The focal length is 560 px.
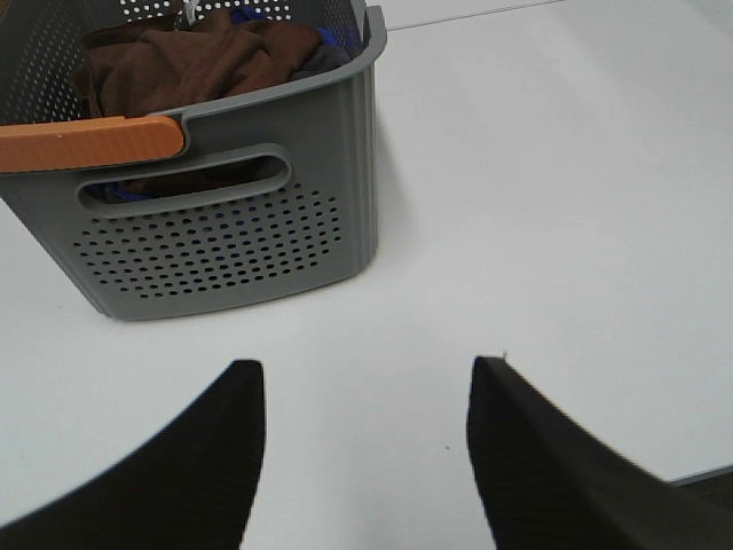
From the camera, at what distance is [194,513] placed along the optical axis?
0.243 ft

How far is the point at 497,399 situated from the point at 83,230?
32.3cm

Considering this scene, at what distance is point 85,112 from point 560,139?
42.9 centimetres

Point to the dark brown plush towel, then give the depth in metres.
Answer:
(195, 56), 0.424 metres

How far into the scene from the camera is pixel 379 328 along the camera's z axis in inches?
16.83

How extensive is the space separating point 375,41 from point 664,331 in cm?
28.7

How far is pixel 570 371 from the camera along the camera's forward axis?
0.394 meters

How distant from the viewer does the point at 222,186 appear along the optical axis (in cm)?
35.6

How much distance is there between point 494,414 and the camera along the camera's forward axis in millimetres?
102

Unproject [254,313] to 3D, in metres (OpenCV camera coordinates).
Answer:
(-0.086, 0.050, 0.445)

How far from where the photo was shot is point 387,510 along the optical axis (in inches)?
13.54

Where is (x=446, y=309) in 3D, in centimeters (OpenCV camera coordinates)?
(6.3, 4.6, 43.4)

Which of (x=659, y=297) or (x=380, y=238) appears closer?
(x=659, y=297)

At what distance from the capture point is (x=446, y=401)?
0.386 metres

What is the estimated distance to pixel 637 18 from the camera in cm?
68.8

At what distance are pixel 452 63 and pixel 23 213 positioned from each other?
0.478 m

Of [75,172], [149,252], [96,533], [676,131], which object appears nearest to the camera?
[96,533]

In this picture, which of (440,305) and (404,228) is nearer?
(440,305)

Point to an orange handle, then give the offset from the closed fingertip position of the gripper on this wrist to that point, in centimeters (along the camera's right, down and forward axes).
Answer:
(93, 141), offset (-13.8, -8.7, 17.0)
